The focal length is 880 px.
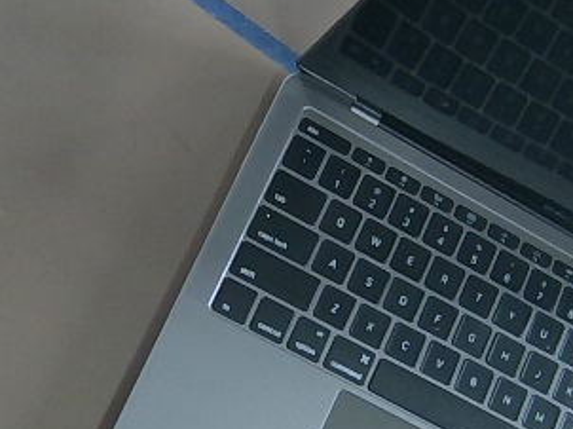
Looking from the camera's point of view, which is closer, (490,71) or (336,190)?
(490,71)

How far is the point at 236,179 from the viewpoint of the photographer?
0.41m

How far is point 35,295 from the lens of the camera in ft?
1.22

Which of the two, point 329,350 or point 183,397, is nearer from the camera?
point 183,397

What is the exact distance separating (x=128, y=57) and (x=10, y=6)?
0.184 ft

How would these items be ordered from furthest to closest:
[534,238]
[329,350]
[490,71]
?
[534,238] → [329,350] → [490,71]

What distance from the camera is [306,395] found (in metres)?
0.40

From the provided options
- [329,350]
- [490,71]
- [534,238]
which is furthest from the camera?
[534,238]

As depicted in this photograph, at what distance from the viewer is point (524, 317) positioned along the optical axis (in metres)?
0.44

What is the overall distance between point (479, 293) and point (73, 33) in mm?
225

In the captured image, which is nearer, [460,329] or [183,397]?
[183,397]

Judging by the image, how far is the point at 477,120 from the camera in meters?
0.43

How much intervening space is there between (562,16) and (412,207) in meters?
0.13

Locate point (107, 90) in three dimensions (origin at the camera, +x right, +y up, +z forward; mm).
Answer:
(-81, 56, 399)

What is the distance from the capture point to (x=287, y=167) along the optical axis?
1.360ft

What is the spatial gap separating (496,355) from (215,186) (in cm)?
15.7

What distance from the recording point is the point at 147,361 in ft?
1.24

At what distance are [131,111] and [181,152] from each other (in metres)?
0.03

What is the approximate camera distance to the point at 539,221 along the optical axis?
0.45 metres

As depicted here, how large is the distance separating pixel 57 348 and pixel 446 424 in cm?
18.4

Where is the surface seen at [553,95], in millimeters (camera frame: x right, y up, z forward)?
(108, 48, 385)

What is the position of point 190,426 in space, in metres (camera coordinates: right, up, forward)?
(-0.042, -0.093, 0.379)

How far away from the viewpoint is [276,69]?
42.8 centimetres
